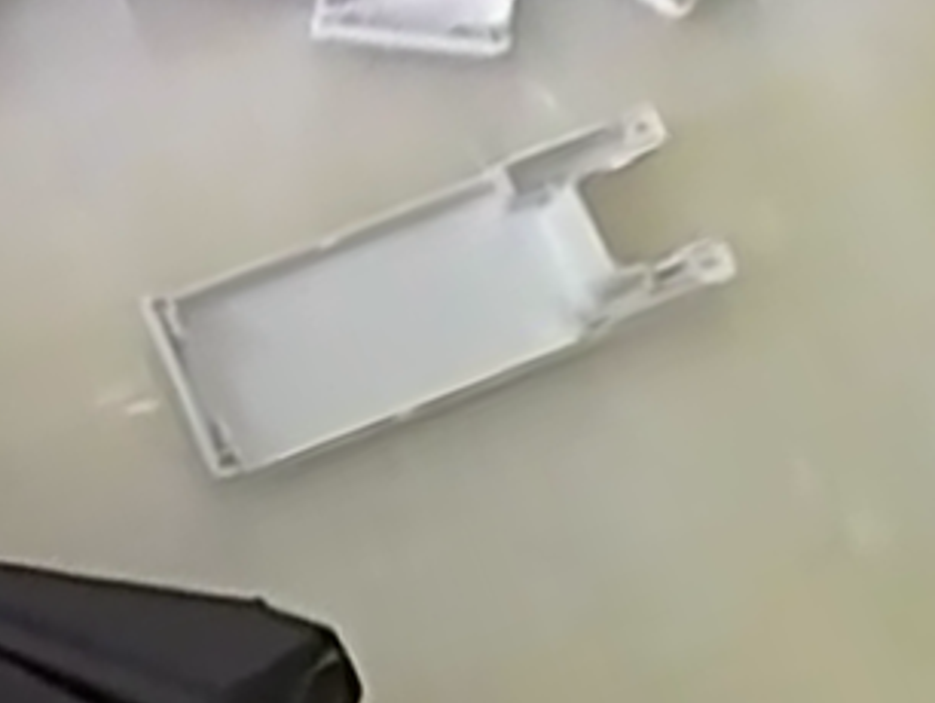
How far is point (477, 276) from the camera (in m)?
0.42
